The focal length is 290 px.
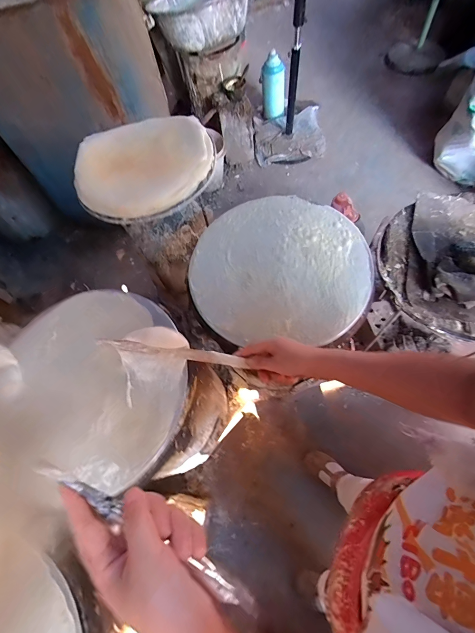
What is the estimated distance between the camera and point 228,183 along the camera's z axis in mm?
2049

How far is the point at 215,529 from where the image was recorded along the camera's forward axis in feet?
3.61

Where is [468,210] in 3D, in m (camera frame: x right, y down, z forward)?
(0.591, -0.272, 0.750)

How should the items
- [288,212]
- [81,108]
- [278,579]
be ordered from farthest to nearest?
[81,108] > [278,579] > [288,212]

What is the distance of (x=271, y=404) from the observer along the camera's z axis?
4.306 ft

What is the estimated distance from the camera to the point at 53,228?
188.9cm

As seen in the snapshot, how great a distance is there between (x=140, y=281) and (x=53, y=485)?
4.150 feet

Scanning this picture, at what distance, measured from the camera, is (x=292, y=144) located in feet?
6.69

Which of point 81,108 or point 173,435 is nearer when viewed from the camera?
point 173,435

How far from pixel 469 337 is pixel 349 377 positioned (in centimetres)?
40.2

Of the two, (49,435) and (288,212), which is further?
(288,212)

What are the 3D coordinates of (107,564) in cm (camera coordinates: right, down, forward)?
(-9.8, 18.7, 22.2)

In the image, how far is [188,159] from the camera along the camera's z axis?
73.0cm

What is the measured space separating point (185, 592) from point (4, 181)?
2.05 meters

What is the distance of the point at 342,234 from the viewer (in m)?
0.62

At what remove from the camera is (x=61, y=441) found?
471 mm

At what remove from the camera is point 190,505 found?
2.919ft

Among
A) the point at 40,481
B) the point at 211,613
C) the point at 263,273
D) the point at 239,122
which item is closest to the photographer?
the point at 211,613

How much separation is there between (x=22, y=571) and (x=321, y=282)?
2.105ft

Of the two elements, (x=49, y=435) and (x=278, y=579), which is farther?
(x=278, y=579)

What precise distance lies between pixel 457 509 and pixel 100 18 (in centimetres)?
169.7

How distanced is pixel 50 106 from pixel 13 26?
0.25 meters

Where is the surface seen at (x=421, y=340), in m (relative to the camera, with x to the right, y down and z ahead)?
(0.574, 0.075, 0.916)
